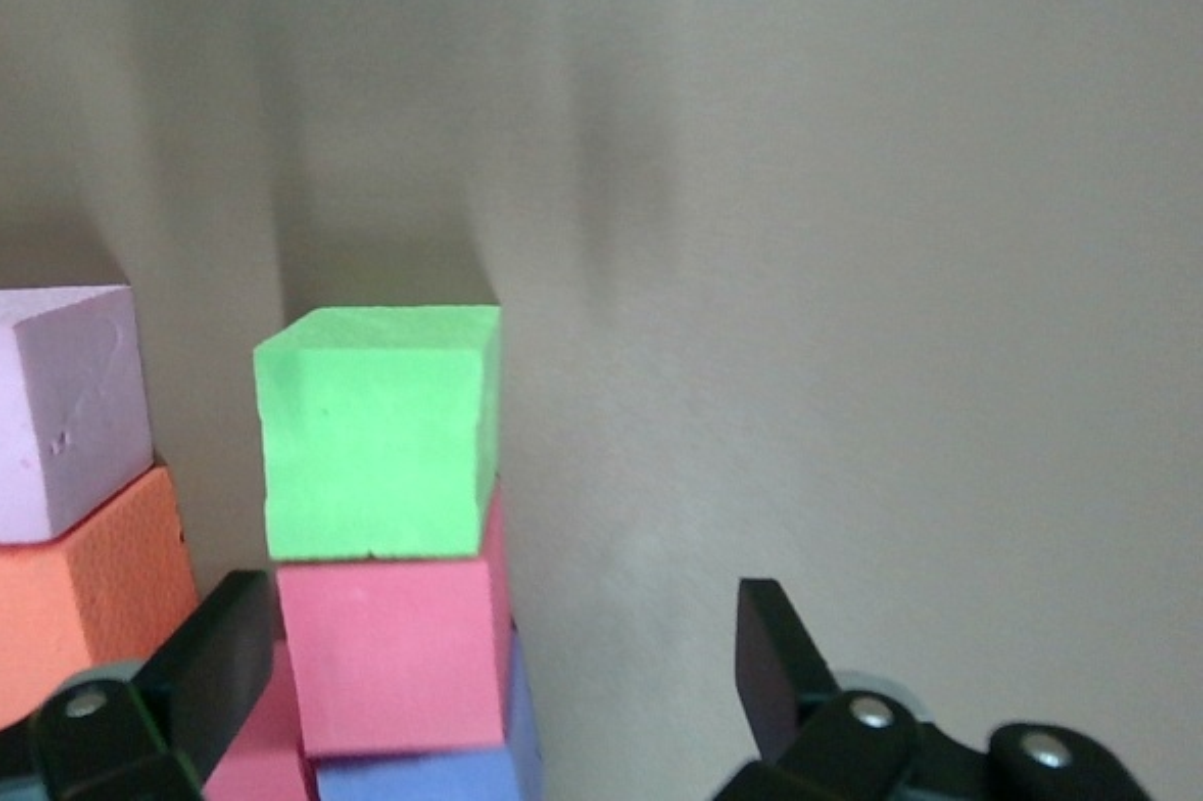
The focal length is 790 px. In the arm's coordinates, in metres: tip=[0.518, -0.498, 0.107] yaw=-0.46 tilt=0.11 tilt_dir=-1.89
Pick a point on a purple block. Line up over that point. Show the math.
Purple block: pixel (21, 393)
Spot straight below the gripper: (520, 438)
Gap right in the image ≈ -0.130 m
Gap up in the image ≈ 0.035 m
Image right, in the arm's axes = (cos(yaw), sin(yaw)) = (cos(-0.46), sin(-0.46)) = (0.896, -0.444)
Image up, in the arm's axes = (-sin(yaw), cos(yaw)) = (0.444, 0.896)
Move = gap right × image right + gap up × image up = -0.130 × (0.896, -0.444) + 0.035 × (0.444, 0.896) = (-0.101, 0.089) m
Goal = tip + move = (0.518, -0.498) + (-0.101, 0.089) = (0.417, -0.409) m
Distance to move = √((-0.101)² + 0.089²) = 0.135 m
Lined up before moving (within 0.02 m)? 0.135 ≥ 0.02, so no
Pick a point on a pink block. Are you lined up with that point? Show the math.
Pink block: pixel (397, 642)
Spot straight below the gripper: (520, 438)
Gap right in the image ≈ -0.032 m
Gap up in the image ≈ -0.035 m
Image right, in the arm's axes = (cos(yaw), sin(yaw)) = (cos(-0.46), sin(-0.46)) = (0.896, -0.444)
Image up, in the arm's axes = (-sin(yaw), cos(yaw)) = (0.444, 0.896)
Move = gap right × image right + gap up × image up = -0.032 × (0.896, -0.444) + (-0.035) × (0.444, 0.896) = (-0.044, -0.017) m
Goal = tip + move = (0.518, -0.498) + (-0.044, -0.017) = (0.474, -0.515) m
Distance to move = √((-0.044)² + (-0.017)²) = 0.047 m
Lined up (within 0.02 m)? 0.047 ≥ 0.02, so no
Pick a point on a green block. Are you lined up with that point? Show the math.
Green block: pixel (378, 397)
Spot straight below the gripper: (520, 438)
Gap right in the image ≈ -0.033 m
Gap up in the image ≈ 0.035 m
Image right, in the arm's axes = (cos(yaw), sin(yaw)) = (cos(-0.46), sin(-0.46)) = (0.896, -0.444)
Image up, in the arm's axes = (-sin(yaw), cos(yaw)) = (0.444, 0.896)
Move = gap right × image right + gap up × image up = -0.033 × (0.896, -0.444) + 0.035 × (0.444, 0.896) = (-0.014, 0.046) m
Goal = tip + move = (0.518, -0.498) + (-0.014, 0.046) = (0.504, -0.452) m
Distance to move = √((-0.014)² + 0.046²) = 0.048 m
Lined up (within 0.02 m)? 0.048 ≥ 0.02, so no
